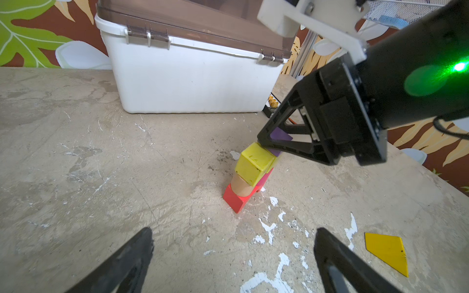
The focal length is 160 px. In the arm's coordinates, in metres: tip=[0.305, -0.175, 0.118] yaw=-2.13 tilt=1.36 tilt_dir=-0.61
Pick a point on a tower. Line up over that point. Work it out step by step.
Tower: pixel (249, 177)
Where the gripper would land: (204, 289)
Offset right in the image ≈ 0.029 m
Offset up in the image ≈ 0.078 m
Image right, in the arm's axes = (cos(yaw), sin(yaw)) = (cos(-2.13), sin(-2.13)) = (-0.531, -0.848)
Image up, in the arm's axes = (-sin(yaw), cos(yaw)) = (0.848, -0.531)
Move = offset right * image right + offset up * image up = 0.029 * (-0.531, -0.848) + 0.078 * (0.848, -0.531) = (0.051, -0.066) m
Goal = tip + move = (0.305, -0.175) + (0.051, -0.066) = (0.356, -0.241) m
Distance to move = sqrt(0.051^2 + (-0.066)^2) = 0.083 m
Lined up already (within 0.02 m)? 0.083 >= 0.02, so no
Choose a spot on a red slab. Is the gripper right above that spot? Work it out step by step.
Red slab: pixel (235, 200)
Where the gripper would land: (204, 289)
Offset right in the image ≈ 0.027 m
Offset up in the image ≈ 0.083 m
Image right, in the arm's axes = (cos(yaw), sin(yaw)) = (cos(-2.13), sin(-2.13)) = (-0.531, -0.848)
Image up, in the arm's axes = (-sin(yaw), cos(yaw)) = (0.848, -0.531)
Move = offset right * image right + offset up * image up = 0.027 * (-0.531, -0.848) + 0.083 * (0.848, -0.531) = (0.056, -0.067) m
Goal = tip + move = (0.305, -0.175) + (0.056, -0.067) = (0.361, -0.242) m
Distance to move = sqrt(0.056^2 + (-0.067)^2) = 0.087 m
Lined up (within 0.02 m)? 0.087 >= 0.02, so no
